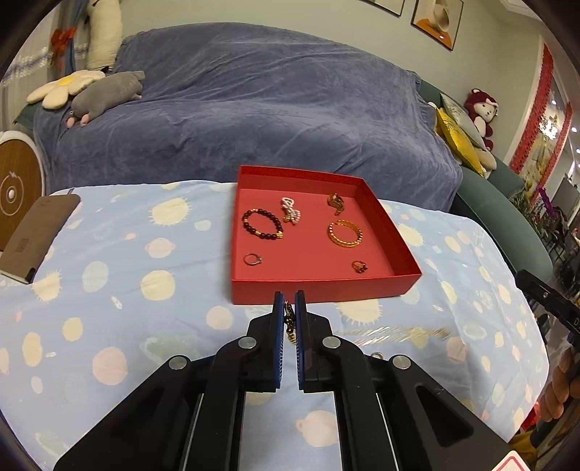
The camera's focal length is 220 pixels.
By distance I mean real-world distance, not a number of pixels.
how far apart pixel 203,116 and pixel 254,339
A rough figure will do.
854 millimeters

closer to camera: pixel 406,362 or pixel 373,267?
pixel 406,362

Depth to pixel 183,211, please. A rough figure will do.
322 millimeters

Pixel 355,103 is how far from the camera? A rough figure will do.
1030 millimeters

Is pixel 254,339 further back in the scene than pixel 203,116? Return a boolean.
false

what's the real distance pixel 406,362 to pixel 411,200
A rough figure will do.
1072 millimeters

How far does the camera sit from pixel 411,200? A rough figure will do.
957 millimeters

